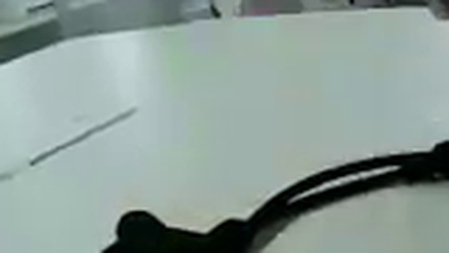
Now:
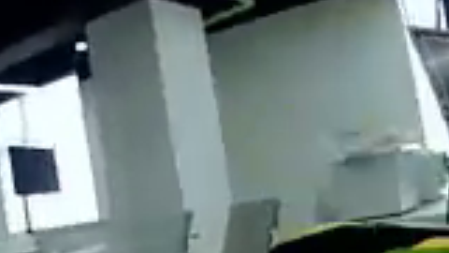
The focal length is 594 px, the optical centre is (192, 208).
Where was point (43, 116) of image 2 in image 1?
out of view
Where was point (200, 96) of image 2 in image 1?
out of view
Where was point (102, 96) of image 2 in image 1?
out of view
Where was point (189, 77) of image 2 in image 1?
out of view
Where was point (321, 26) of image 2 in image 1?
out of view
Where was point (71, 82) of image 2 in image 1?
out of view
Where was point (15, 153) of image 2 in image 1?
out of view
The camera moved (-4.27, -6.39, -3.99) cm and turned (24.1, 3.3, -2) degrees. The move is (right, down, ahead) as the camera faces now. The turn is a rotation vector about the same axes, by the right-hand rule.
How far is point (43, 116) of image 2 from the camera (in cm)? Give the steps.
In image 1: out of view, so can't triangulate
Estimated depth ≈ 565.6 cm
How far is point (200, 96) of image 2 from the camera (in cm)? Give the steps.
In image 1: out of view, so can't triangulate
Estimated depth ≈ 451.4 cm
